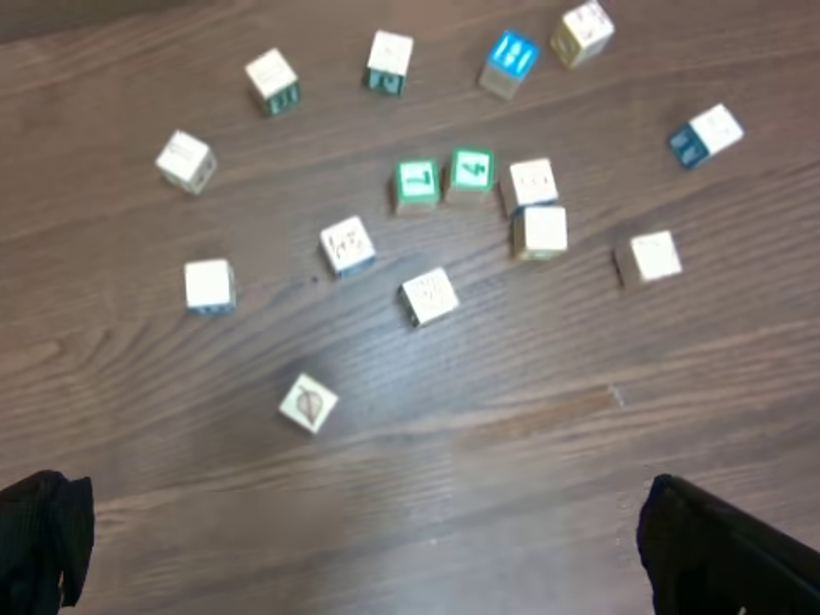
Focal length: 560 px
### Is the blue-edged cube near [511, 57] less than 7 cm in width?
Yes.

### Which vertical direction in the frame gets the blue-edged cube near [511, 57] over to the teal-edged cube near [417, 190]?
down

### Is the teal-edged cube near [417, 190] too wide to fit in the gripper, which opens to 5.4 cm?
No.

